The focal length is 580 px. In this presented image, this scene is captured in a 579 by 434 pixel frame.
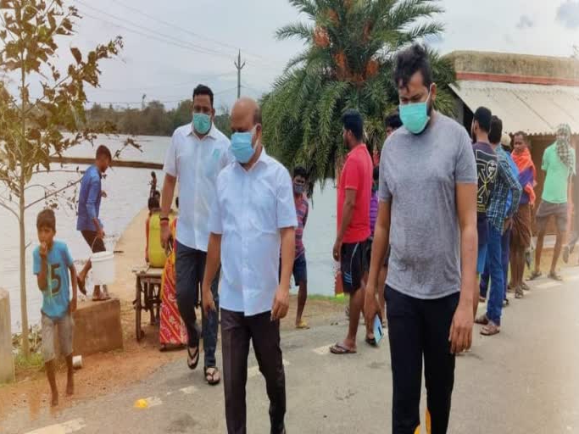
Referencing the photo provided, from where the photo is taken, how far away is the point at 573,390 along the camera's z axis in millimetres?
4228

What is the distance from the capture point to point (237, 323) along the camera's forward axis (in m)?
3.12

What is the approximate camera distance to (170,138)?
429cm

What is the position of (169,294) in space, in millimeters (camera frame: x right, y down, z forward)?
(-1180, 760, 5714)

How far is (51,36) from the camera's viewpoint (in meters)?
5.52

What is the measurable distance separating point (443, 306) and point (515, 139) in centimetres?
524

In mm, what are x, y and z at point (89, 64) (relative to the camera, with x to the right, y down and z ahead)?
(-1939, -1475, 5651)

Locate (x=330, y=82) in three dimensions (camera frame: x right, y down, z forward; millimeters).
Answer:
(845, -2790, 12110)

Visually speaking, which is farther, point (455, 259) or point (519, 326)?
point (519, 326)

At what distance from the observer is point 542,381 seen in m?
4.38

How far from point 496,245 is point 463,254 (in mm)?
2877

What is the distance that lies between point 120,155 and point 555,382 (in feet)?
15.0

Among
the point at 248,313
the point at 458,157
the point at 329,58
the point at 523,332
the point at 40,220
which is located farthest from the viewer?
the point at 329,58

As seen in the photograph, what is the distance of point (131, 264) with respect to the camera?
1590 cm

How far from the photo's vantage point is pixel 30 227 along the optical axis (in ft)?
48.2

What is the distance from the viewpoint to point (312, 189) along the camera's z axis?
1298 cm

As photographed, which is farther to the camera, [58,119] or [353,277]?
[58,119]

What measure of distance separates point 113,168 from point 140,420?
4174 millimetres

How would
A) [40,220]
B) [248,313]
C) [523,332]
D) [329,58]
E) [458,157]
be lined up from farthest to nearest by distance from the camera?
[329,58] → [523,332] → [40,220] → [248,313] → [458,157]

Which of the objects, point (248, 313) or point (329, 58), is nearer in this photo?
point (248, 313)

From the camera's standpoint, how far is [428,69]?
106 inches

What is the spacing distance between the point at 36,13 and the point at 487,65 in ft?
35.3

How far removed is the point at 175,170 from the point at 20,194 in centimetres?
214
